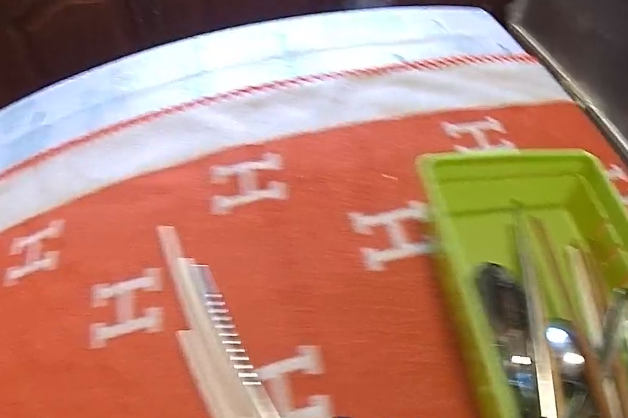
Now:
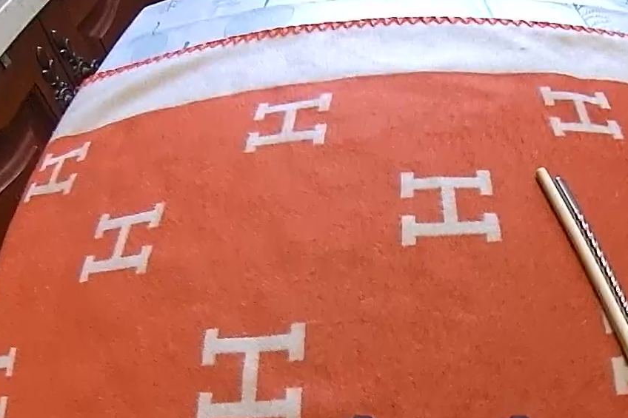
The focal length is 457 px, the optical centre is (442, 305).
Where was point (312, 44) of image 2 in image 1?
[54, 170]
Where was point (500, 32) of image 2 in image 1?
[197, 115]
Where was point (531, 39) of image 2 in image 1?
[222, 114]
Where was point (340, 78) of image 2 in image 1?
[68, 201]
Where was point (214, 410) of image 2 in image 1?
out of view
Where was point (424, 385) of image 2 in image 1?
out of view
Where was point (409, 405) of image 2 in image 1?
out of view
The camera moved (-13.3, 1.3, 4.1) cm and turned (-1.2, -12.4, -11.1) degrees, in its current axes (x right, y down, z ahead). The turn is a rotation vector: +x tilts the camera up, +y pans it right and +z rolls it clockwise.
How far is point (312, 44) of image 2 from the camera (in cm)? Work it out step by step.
Same point in image 1: (54, 170)
Lens distortion: too large to triangulate
Estimated depth ≈ 26.9 cm
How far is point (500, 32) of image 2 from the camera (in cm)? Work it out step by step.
Same point in image 1: (197, 115)
Lens distortion: too large to triangulate
Estimated depth ≈ 28.5 cm
